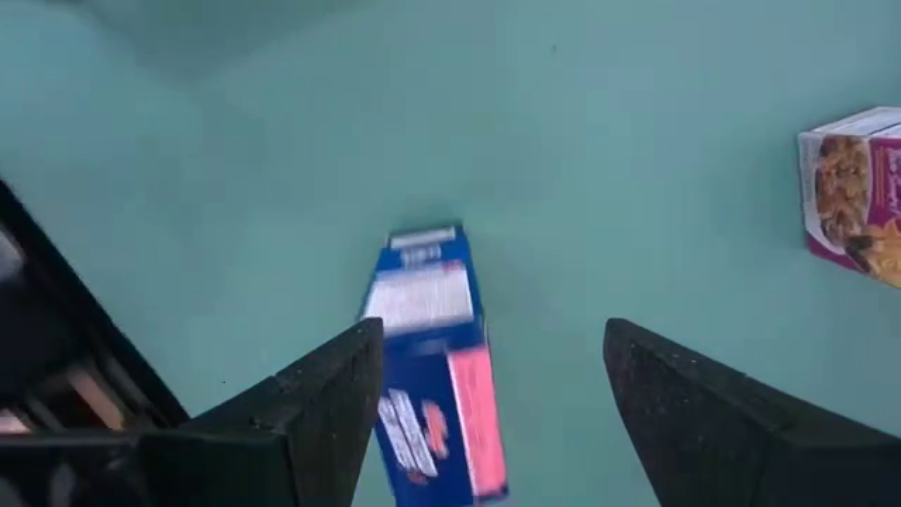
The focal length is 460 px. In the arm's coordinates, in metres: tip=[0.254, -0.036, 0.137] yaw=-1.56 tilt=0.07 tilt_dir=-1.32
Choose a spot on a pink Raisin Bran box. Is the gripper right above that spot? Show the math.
Pink Raisin Bran box: pixel (849, 148)
Where the gripper would land: (456, 207)
Gap right in the image: about 0.181 m
Gap up in the image: about 0.032 m
Image right, in the arm's axes = (cos(yaw), sin(yaw)) = (cos(-1.56), sin(-1.56)) = (0.011, -1.000)
Image up, in the arm's axes = (-sin(yaw), cos(yaw)) = (1.000, 0.011)
Move = gap right * image right + gap up * image up = 0.181 * (0.011, -1.000) + 0.032 * (1.000, 0.011) = (0.034, -0.181) m
Goal = tip + move = (0.254, -0.036) + (0.034, -0.181) = (0.288, -0.217) m
Length of the move = sqrt(0.034^2 + (-0.181)^2) = 0.184 m
Lined up (within 0.02 m)? 0.184 >= 0.02, so no
